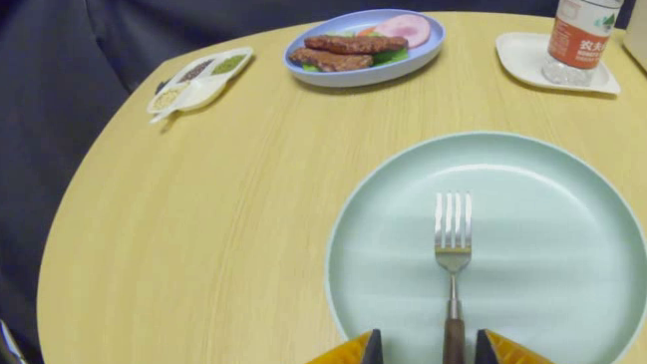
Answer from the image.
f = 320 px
(1) is there a plate here
Solution: Yes.
(2) What distance separates the spot at pixel (528, 43) from the camera? Round it. Tell me briefly.
Solution: Somewhere near 34 cm.
(3) How far from the spot at pixel (222, 334) is the spot at pixel (388, 35)? Round it. Tell me briefly.
Solution: About 44 cm.
(4) Find a fork. Give the pixel, then the depth in centimetres.
Solution: (453, 302), 16 cm
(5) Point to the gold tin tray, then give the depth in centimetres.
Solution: I don't see any gold tin tray in this image.
